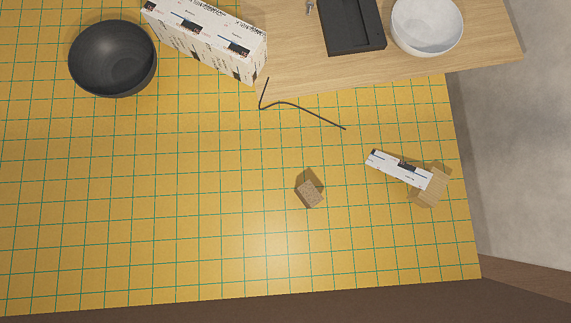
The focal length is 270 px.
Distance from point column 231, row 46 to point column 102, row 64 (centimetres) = 32.6
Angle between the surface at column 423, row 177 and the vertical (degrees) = 68
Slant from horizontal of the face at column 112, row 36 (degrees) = 58
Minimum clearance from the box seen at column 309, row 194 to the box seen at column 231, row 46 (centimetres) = 26.2
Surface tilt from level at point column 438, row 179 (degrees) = 0
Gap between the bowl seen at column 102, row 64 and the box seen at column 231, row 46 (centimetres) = 1.6
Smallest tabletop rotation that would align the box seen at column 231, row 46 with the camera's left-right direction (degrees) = 27
